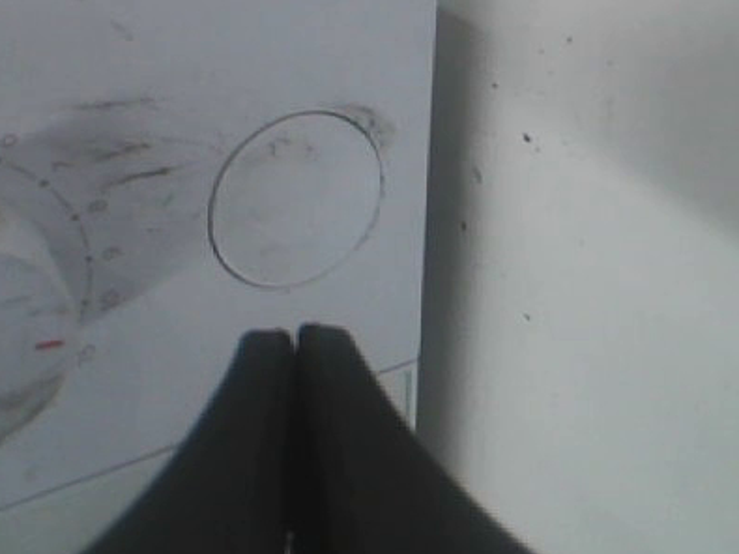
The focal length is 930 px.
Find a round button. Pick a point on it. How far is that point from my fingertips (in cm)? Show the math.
Where the fingertips would meet: pixel (291, 397), depth ≈ 12.0 cm
Round button: pixel (296, 199), depth ≈ 17.1 cm
Ahead = object depth - fingertip depth = 17.1 - 12.0 = 5.1 cm
Right of the fingertips ≈ 0.1 cm
Down from the fingertips ≈ -2.3 cm
Straight-line distance = √(ahead² + right² + down²) = √(5.1² + 0.1² + (-2.3)²) = 5.6 cm
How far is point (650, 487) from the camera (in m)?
0.169
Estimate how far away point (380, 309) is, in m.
0.191
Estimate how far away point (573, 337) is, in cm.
18.1
